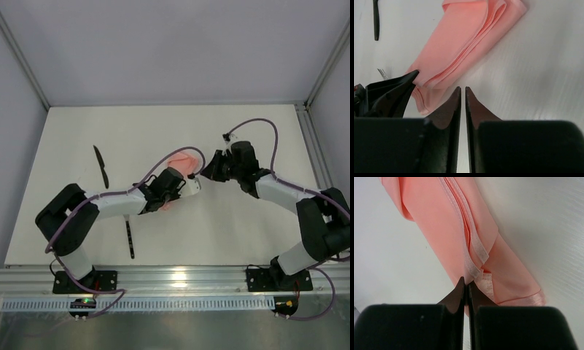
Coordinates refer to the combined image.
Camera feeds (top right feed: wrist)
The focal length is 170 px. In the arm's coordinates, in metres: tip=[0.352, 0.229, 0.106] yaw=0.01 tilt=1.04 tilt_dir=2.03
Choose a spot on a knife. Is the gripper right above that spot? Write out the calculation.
Knife: pixel (375, 3)
Spot straight below the gripper: (502, 85)
Gap right in the image ≈ -0.328 m
Gap up in the image ≈ 0.186 m
Image right, in the arm's axes = (cos(yaw), sin(yaw)) = (cos(0.01), sin(0.01)) = (1.000, 0.010)
Image up, in the arm's axes = (-sin(yaw), cos(yaw)) = (-0.010, 1.000)
Move = gap right × image right + gap up × image up = -0.328 × (1.000, 0.010) + 0.186 × (-0.010, 1.000) = (-0.330, 0.183) m
Goal = tip + move = (0.352, 0.229) + (-0.330, 0.183) = (0.022, 0.412) m
Length of the move = √((-0.330)² + 0.183²) = 0.377 m
Lined up (within 0.02 m)? 0.377 ≥ 0.02, so no
